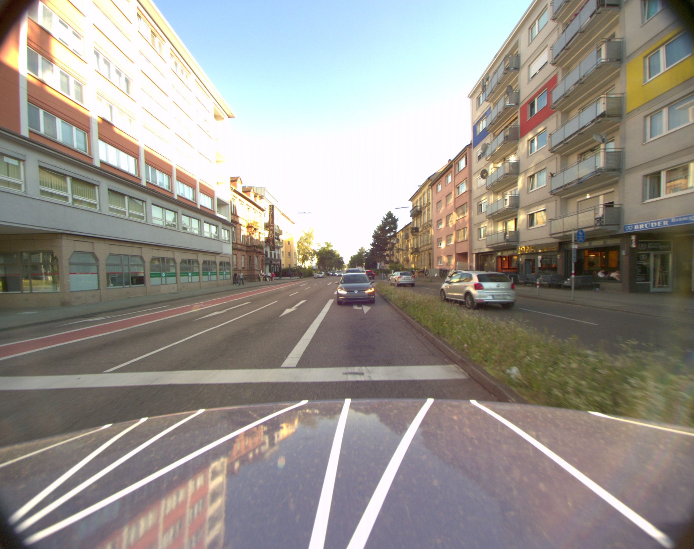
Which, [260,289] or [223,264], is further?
[223,264]

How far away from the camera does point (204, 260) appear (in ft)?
86.4

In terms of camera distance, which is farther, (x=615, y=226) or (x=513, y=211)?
(x=513, y=211)

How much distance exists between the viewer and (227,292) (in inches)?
923

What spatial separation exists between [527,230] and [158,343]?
23.7 m

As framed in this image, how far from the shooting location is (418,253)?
49.0 meters

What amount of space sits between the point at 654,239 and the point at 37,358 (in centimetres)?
2422

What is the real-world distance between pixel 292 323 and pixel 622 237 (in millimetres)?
17066

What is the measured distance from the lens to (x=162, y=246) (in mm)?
19839

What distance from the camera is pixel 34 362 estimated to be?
17.2 feet

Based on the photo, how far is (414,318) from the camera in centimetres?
723

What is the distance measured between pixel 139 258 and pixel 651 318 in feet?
90.0

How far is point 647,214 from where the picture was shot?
11.5 metres

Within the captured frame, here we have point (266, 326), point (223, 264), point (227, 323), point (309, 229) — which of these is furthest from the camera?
point (309, 229)

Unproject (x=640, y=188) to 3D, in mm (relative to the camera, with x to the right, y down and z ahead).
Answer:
(14114, -4301, 11782)

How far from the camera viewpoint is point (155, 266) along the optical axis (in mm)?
19589

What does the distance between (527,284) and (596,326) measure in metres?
15.1

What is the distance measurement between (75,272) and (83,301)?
1.70 meters

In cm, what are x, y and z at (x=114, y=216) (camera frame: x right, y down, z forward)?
(-1519, -393, 1587)

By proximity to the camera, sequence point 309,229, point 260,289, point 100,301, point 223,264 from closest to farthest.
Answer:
point 100,301, point 260,289, point 223,264, point 309,229

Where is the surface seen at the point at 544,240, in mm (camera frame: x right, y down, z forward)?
(14203, -2649, 17662)

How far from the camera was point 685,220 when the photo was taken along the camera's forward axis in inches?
397

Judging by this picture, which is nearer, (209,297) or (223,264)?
(209,297)
